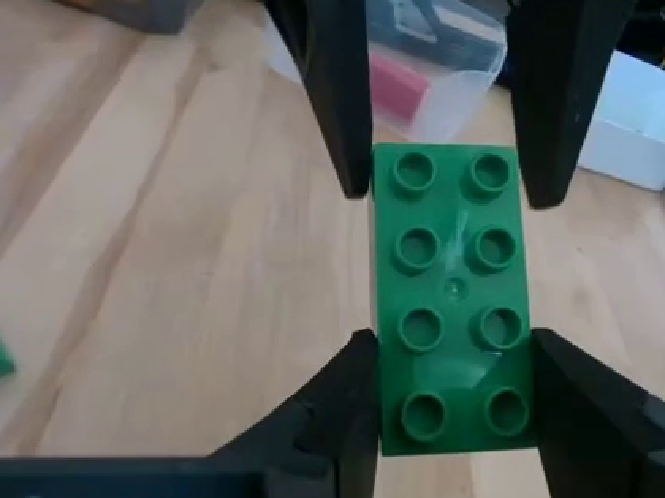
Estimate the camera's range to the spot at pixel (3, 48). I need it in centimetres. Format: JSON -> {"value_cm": 34.2}
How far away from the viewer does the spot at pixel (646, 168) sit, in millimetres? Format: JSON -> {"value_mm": 464}
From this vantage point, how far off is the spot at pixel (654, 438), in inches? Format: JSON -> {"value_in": 2.2}
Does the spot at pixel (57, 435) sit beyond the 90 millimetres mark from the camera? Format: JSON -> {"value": true}
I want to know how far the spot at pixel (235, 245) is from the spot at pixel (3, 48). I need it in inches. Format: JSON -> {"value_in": 7.8}
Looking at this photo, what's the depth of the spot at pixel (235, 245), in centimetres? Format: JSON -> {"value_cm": 28.5}
